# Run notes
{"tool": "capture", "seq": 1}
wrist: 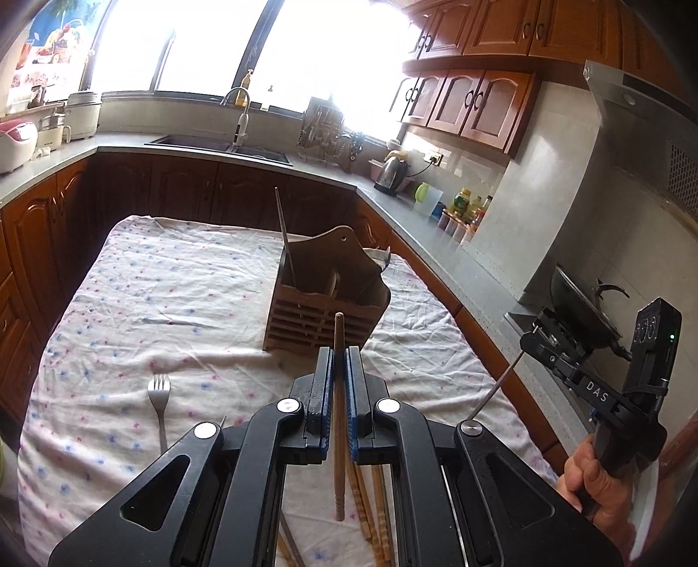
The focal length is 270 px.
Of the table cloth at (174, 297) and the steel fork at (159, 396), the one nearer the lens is the steel fork.
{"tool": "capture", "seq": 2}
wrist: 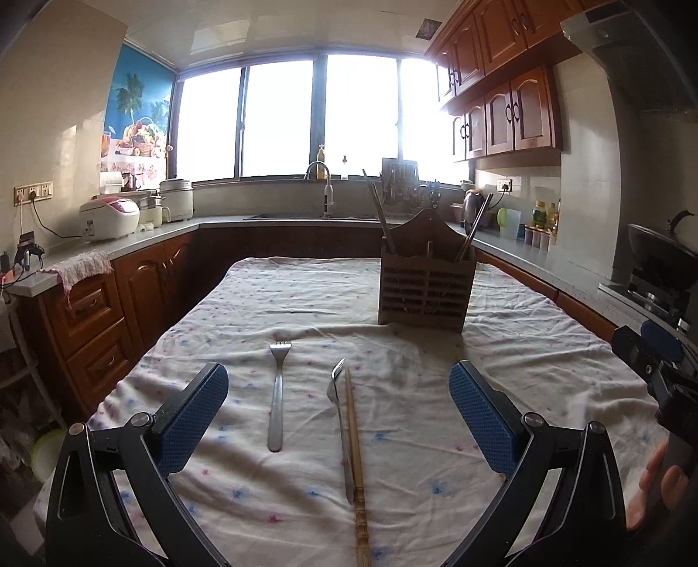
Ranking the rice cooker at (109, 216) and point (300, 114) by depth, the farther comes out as point (300, 114).
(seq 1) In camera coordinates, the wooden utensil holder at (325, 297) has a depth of 33 cm.
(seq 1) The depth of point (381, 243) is 109 cm.
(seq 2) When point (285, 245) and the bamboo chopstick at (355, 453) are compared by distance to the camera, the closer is the bamboo chopstick at (355, 453).
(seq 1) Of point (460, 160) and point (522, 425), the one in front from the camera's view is point (522, 425).
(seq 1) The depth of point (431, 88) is 120 cm.
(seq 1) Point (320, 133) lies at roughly 146 cm from the camera.
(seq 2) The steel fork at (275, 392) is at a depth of 27 cm.
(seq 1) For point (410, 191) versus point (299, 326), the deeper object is point (410, 191).
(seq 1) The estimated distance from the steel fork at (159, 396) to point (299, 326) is 20 cm.
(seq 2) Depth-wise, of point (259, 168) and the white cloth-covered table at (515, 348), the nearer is the white cloth-covered table at (515, 348).
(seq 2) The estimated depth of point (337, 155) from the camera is 192 cm.
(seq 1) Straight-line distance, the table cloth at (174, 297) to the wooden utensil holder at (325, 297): 25 cm.
